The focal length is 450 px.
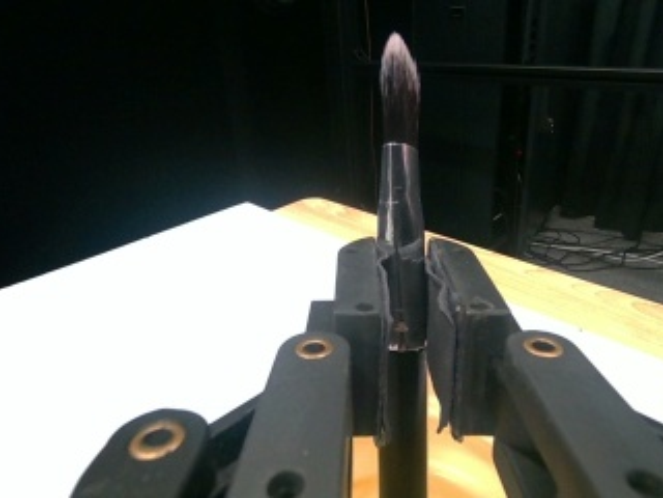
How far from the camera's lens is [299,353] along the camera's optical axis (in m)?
0.070

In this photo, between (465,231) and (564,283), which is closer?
(564,283)

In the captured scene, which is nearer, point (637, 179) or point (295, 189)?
point (295, 189)

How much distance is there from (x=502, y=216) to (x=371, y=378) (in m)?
1.627

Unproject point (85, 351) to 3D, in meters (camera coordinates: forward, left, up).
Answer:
(0.328, 0.171, -0.072)

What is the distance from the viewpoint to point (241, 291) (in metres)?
0.380

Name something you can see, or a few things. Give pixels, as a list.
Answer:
- slim black brush (400, 187)

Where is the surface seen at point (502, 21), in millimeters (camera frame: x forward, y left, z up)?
(1270, -498, 660)

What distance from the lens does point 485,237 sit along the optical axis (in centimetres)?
157.3

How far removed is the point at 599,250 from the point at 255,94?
1443 millimetres

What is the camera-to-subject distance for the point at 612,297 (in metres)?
0.352

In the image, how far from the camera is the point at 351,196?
1424 millimetres

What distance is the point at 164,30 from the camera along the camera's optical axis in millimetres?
1046

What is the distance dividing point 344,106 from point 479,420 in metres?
1.294

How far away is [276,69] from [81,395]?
116.5 cm

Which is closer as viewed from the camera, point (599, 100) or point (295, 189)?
point (295, 189)

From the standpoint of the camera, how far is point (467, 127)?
4.715 feet

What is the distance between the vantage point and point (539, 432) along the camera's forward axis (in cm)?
5.6
